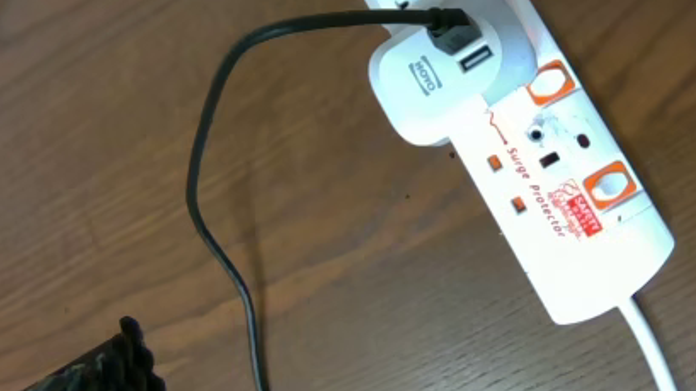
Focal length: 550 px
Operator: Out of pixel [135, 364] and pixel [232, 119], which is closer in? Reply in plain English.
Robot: Pixel [135, 364] is the nearer one.
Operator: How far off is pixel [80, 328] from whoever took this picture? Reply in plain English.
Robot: 36.5 cm.
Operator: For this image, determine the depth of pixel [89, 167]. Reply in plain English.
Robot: About 36.0 cm from the camera.
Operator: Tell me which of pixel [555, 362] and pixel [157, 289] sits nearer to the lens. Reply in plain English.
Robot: That's pixel [555, 362].
